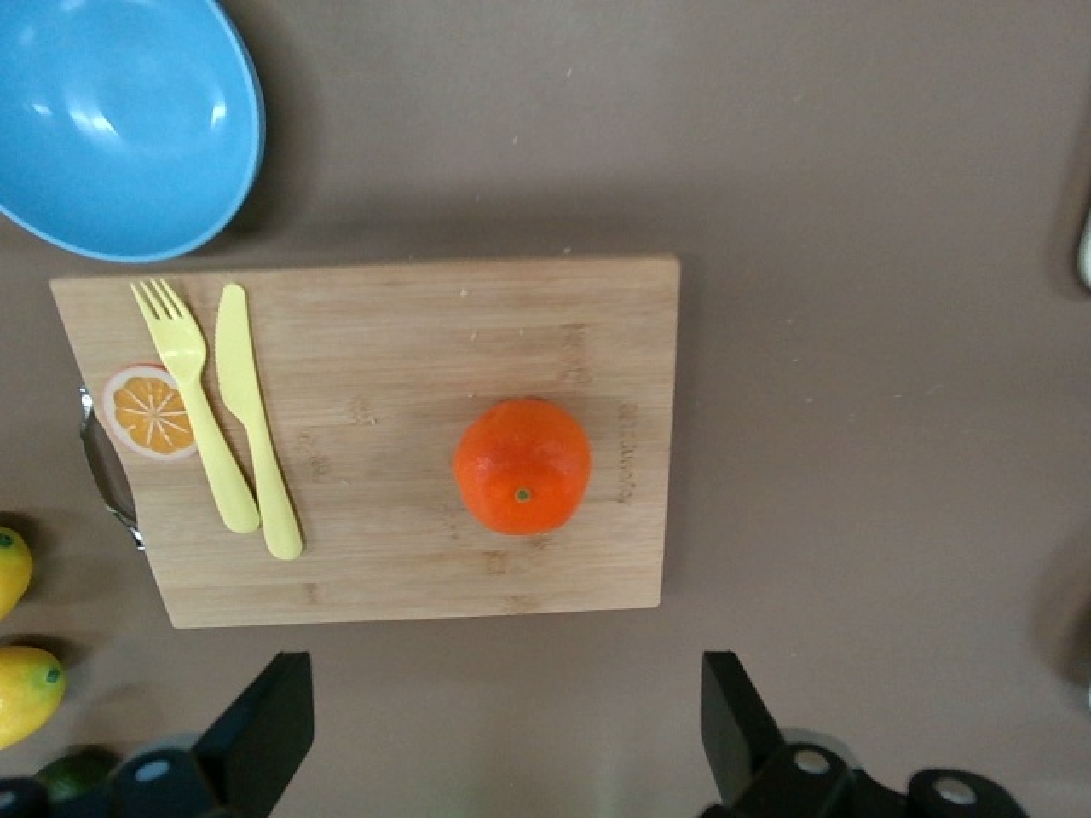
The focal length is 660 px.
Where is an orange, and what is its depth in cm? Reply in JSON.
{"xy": [524, 452], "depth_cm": 32.9}
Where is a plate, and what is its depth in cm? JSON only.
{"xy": [133, 115], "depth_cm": 30.5}
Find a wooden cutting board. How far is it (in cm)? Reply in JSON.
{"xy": [380, 358], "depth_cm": 36.1}
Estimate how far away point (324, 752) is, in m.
0.51
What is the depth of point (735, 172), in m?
0.34
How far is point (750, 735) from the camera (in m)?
0.11
